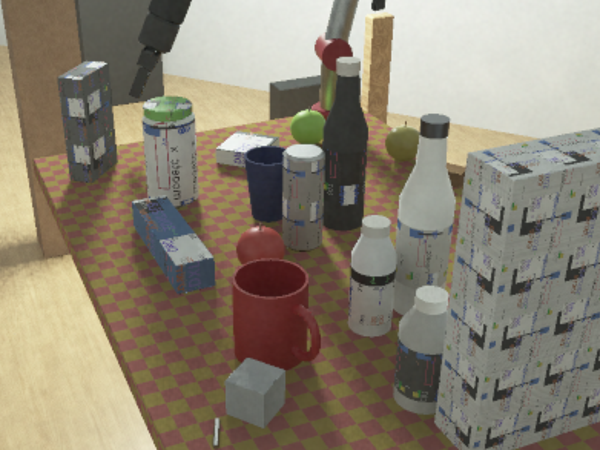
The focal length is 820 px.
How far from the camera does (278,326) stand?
837 mm

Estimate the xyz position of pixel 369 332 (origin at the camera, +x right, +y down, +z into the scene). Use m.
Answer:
(0.076, 0.119, 0.922)

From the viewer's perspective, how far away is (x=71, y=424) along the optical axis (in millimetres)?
1970

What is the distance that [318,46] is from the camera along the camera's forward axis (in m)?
1.44

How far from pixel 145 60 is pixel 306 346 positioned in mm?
669

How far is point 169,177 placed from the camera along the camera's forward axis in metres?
1.17

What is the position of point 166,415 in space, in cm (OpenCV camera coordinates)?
(-13.1, 18.7, 79.8)

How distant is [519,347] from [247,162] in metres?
0.52

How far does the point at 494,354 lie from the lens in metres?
0.70

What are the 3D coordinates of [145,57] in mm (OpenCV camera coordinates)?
(-256, -277, 1349)

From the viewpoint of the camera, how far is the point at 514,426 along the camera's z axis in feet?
2.48

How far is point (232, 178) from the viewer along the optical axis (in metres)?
1.29

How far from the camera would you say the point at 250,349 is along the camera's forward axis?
85.5 centimetres

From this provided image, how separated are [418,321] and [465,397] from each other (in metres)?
0.08

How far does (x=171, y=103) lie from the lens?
1155 millimetres
